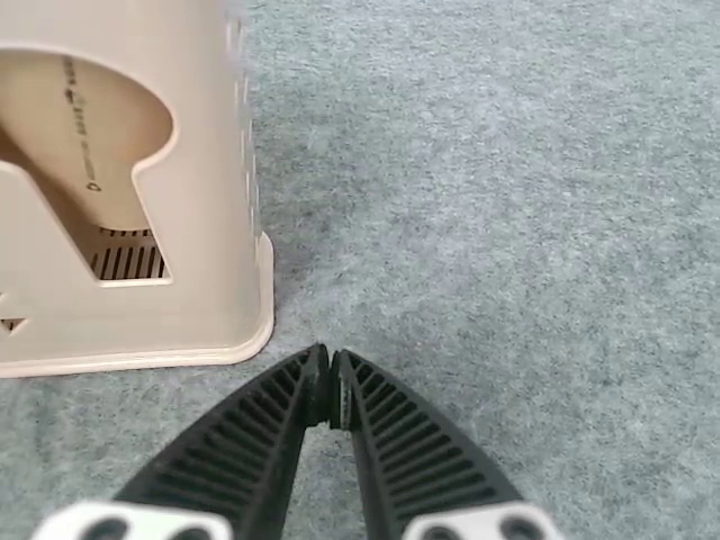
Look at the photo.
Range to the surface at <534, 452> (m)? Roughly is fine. The camera is 0.18 m from the surface at <534, 452>.
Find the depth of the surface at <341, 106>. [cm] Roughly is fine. About 28 cm.
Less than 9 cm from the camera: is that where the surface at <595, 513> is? no
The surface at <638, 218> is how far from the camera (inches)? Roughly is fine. The depth is 9 in.
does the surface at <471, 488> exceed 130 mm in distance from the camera no
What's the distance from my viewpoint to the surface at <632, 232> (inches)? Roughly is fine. I'd estimate 9 in.
